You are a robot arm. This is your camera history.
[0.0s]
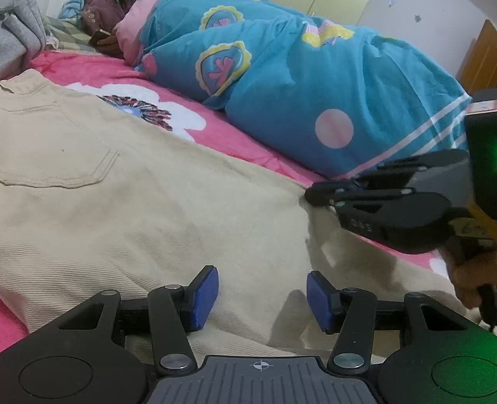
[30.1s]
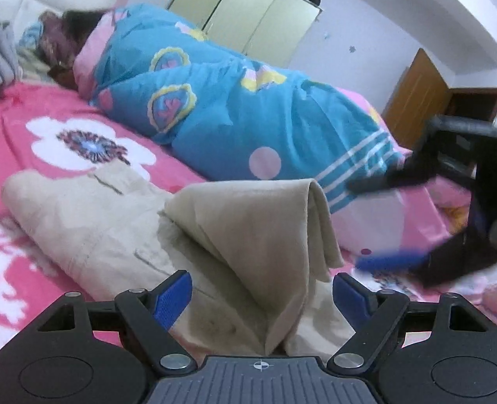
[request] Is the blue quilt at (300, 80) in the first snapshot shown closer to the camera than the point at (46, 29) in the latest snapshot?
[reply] Yes
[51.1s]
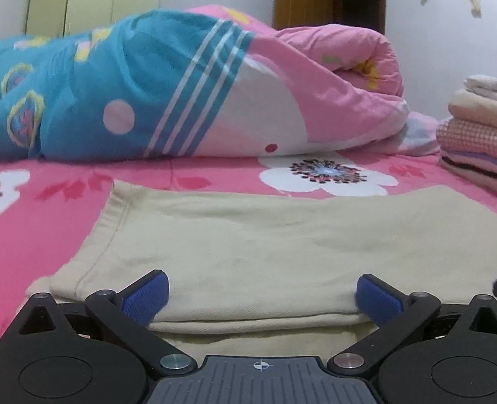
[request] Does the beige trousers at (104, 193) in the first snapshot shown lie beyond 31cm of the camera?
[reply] No
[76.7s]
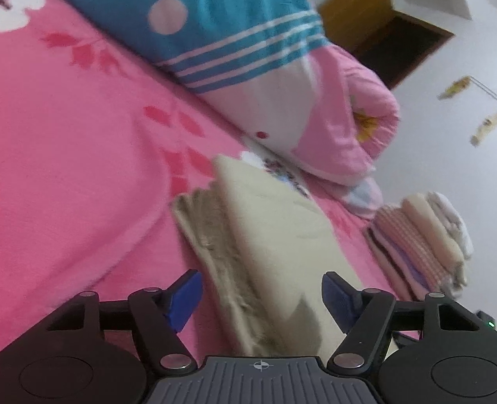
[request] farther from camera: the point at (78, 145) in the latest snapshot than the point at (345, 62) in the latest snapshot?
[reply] No
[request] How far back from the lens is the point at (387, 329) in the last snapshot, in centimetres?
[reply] 7.3cm
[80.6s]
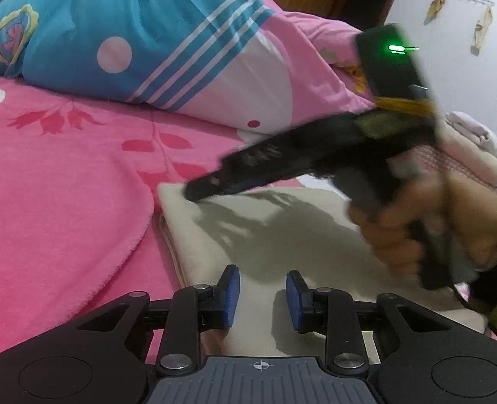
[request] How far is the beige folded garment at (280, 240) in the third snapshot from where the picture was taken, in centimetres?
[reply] 23.1cm
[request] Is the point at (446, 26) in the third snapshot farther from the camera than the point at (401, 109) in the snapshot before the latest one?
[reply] No
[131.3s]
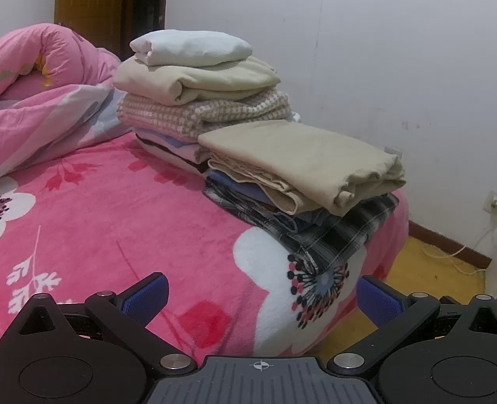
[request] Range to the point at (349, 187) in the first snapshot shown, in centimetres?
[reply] 23.1cm
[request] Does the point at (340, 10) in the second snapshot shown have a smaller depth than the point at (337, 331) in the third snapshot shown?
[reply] No
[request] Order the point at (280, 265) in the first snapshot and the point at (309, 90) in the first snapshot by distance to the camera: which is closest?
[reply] The point at (280, 265) in the first snapshot
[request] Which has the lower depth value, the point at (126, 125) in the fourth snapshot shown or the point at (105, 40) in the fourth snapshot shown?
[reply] The point at (126, 125) in the fourth snapshot shown
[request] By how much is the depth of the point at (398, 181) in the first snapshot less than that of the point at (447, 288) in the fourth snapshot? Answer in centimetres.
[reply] 38.4cm
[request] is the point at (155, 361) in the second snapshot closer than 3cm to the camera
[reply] No
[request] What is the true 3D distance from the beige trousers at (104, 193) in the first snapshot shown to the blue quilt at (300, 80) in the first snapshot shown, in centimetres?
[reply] 36.7cm
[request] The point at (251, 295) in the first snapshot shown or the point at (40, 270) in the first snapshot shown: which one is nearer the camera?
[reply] The point at (40, 270) in the first snapshot shown
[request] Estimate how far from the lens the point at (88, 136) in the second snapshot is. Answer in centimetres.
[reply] 44.7cm
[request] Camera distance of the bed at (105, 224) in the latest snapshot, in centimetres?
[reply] 37.3cm
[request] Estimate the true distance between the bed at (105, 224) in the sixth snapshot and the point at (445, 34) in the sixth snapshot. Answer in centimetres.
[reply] 123.9cm
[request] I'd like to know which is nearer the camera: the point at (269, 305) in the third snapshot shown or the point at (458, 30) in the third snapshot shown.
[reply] The point at (269, 305) in the third snapshot shown
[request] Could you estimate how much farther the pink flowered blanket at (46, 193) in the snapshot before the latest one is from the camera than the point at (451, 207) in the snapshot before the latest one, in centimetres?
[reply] 5.4cm
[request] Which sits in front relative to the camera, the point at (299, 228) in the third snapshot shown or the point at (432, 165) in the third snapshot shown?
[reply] The point at (299, 228) in the third snapshot shown
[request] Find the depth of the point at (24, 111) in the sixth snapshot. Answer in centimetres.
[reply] 44.7cm
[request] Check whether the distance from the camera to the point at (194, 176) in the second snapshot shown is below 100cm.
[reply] Yes
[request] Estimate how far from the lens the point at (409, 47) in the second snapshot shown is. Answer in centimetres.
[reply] 237.5cm
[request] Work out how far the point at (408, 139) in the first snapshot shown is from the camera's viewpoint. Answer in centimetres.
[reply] 37.4cm
